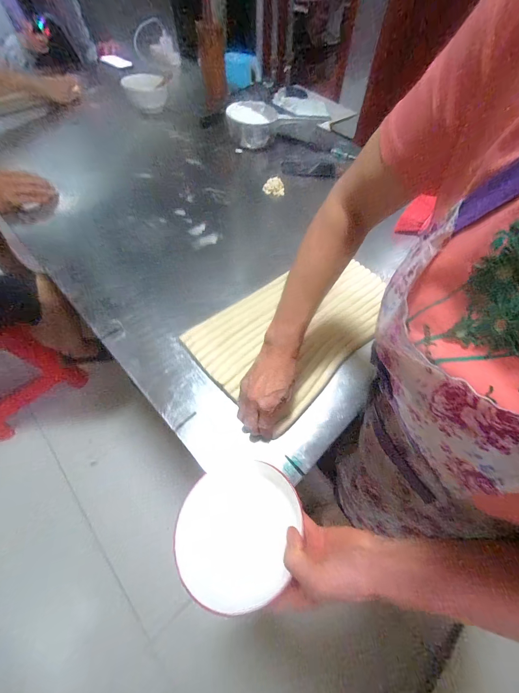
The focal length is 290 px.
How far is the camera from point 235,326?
555mm

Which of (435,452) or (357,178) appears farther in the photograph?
(357,178)

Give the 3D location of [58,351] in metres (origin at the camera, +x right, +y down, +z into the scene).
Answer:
(-0.721, 0.015, 1.134)

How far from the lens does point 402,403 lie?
0.247 metres

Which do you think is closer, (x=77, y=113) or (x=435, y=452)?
(x=435, y=452)

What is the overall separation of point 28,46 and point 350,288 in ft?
5.945

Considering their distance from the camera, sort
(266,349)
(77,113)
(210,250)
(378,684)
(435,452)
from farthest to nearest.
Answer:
1. (77,113)
2. (378,684)
3. (210,250)
4. (266,349)
5. (435,452)

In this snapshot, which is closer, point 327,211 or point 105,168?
point 327,211

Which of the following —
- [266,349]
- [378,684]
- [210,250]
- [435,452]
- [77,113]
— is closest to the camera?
[435,452]

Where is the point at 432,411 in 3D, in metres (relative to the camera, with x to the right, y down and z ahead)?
(0.133, 0.049, 0.207)

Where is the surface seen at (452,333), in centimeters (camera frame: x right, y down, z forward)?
(14.6, -1.0, 20.1)

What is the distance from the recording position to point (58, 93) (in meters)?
1.113

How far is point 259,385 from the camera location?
395 millimetres

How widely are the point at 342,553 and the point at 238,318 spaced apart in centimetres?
40.2

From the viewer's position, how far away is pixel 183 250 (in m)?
0.702

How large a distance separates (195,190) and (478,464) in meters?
0.891

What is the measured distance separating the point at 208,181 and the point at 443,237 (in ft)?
2.695

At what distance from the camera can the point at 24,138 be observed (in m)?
1.164

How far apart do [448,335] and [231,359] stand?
0.365 m

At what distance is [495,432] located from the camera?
6.71 inches

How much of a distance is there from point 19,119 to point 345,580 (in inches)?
64.66

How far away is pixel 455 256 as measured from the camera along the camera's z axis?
0.195m

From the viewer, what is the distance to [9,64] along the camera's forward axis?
4.687 feet
